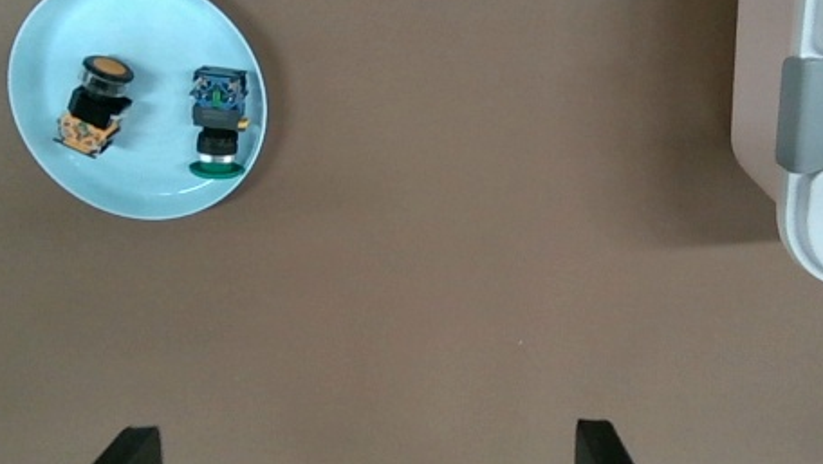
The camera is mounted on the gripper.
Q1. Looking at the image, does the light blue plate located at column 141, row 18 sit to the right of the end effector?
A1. nope

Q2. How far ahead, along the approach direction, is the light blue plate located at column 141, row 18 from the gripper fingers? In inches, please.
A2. roughly 13.7 in

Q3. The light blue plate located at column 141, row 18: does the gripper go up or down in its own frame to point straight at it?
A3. up

